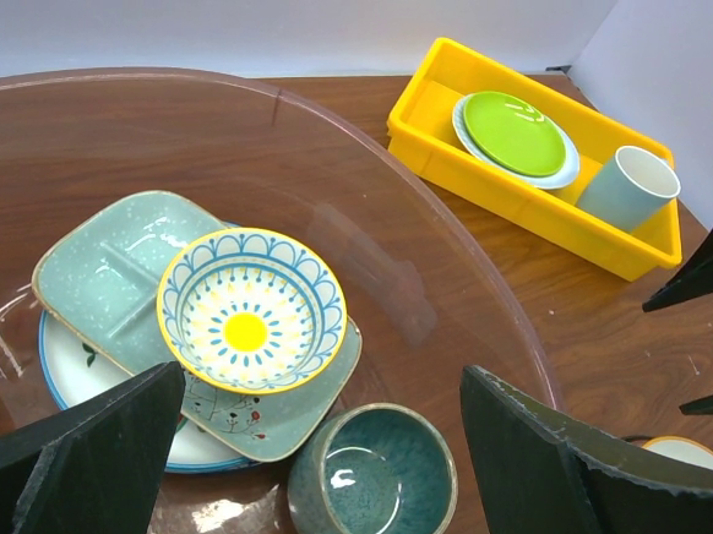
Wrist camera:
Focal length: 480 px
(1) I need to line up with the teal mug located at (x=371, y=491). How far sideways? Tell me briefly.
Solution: Approximately 2.8 cm to the right.
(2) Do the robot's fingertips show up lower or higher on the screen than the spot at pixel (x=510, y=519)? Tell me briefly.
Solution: In the photo, the robot's fingertips appear higher than the spot at pixel (x=510, y=519).
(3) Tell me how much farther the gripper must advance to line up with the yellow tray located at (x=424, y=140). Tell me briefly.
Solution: Something like 40.4 cm.
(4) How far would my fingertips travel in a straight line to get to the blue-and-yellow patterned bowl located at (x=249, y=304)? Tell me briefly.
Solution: Looks like 21.7 cm.
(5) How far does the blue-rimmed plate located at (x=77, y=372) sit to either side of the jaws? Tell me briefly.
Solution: 16.2 cm to the left, more or less.
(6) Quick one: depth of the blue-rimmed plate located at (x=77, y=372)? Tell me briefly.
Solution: Looks like 30.2 cm.
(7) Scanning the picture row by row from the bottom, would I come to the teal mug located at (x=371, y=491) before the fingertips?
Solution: Yes.
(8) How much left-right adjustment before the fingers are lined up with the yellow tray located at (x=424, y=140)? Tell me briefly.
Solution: From here, 9.9 cm to the right.
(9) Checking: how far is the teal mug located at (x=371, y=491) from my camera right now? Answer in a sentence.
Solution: Its depth is about 35.5 cm.
